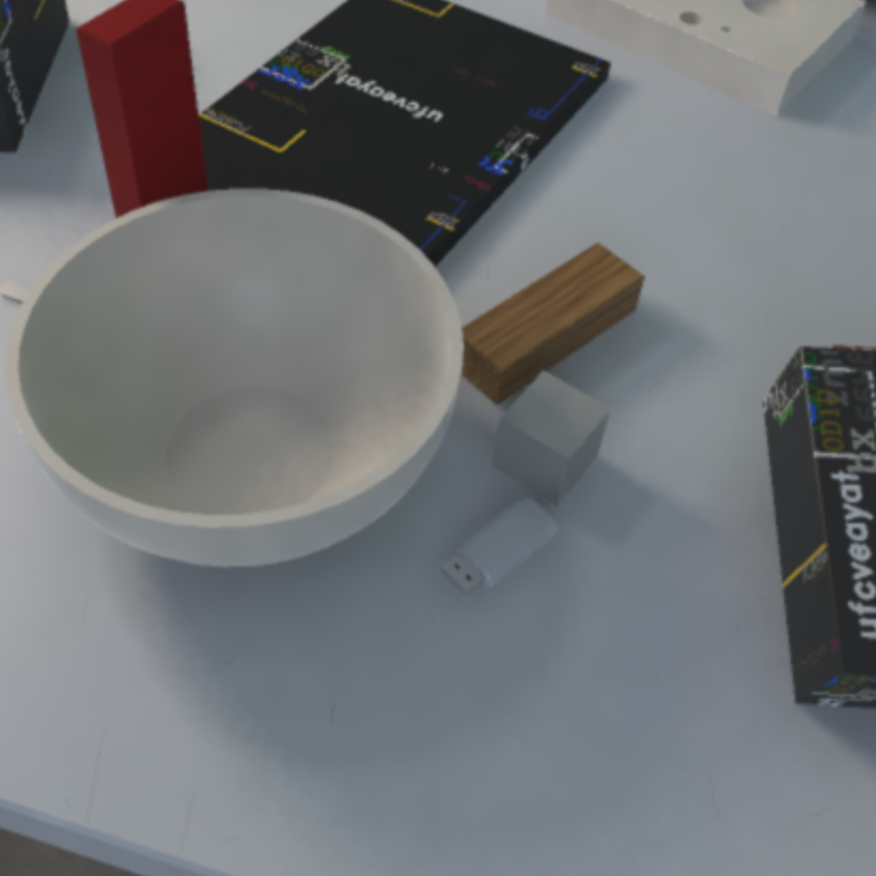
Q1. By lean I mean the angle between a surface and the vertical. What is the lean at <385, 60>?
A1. Approx. 90°

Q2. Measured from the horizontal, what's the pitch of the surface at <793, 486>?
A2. Approx. 90°

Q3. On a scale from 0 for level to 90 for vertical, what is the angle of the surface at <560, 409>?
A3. Approx. 0°

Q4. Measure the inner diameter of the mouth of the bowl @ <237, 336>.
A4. Approx. 0.152 m

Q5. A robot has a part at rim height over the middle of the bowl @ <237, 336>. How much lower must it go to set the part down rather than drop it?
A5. Approx. 0.068 m

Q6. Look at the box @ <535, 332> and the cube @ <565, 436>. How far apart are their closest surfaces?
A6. Approx. 0.015 m

